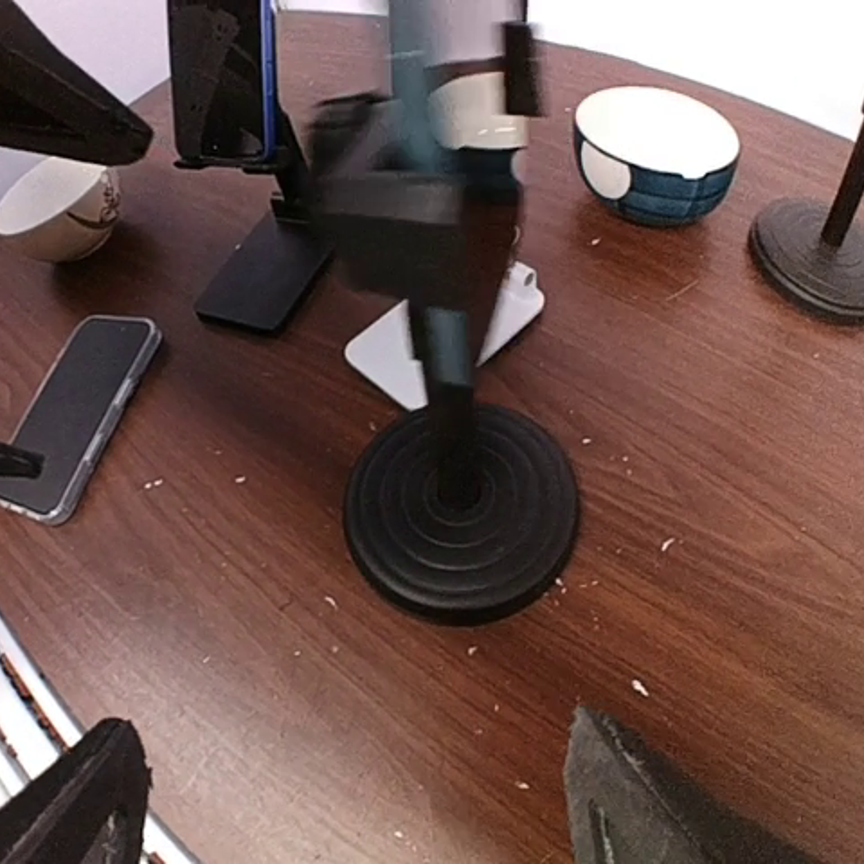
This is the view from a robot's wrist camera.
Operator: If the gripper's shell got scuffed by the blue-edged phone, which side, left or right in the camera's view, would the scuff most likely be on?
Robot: Left
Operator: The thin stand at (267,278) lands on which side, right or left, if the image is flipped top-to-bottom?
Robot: Left
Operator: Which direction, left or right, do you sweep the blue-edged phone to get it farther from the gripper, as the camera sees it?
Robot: Left
